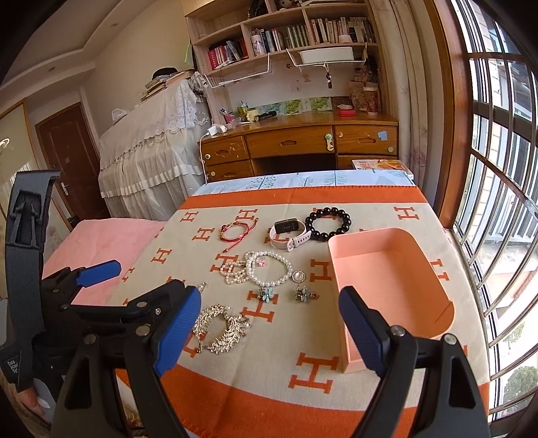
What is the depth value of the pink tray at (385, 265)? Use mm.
Estimated at 270mm.

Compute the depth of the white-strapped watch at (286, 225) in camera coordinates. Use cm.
Estimated at 37.6cm.

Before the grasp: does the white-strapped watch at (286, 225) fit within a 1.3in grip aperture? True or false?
False

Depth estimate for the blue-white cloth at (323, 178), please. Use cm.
52.9cm.

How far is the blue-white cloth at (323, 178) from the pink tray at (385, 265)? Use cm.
Approximately 32.5cm.

